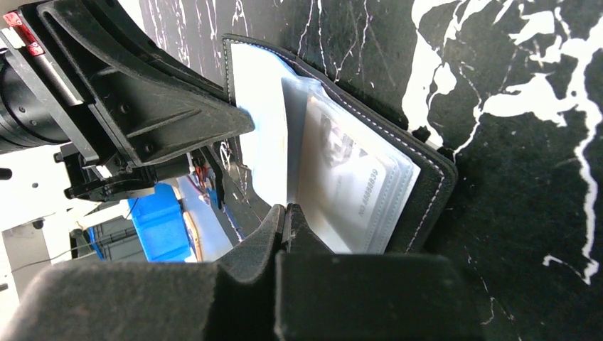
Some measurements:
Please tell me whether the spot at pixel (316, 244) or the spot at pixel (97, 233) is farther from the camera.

the spot at pixel (97, 233)

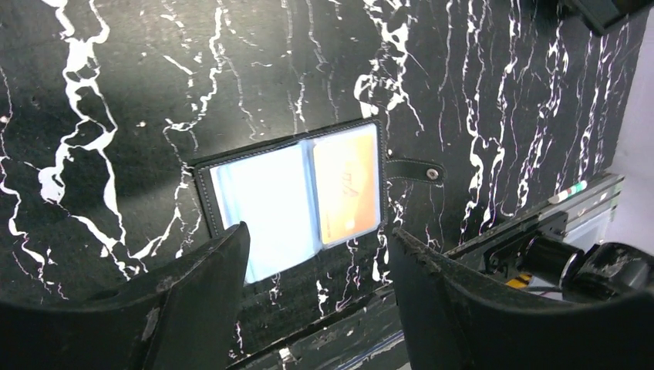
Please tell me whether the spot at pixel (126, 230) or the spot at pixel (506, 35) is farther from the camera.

the spot at pixel (506, 35)

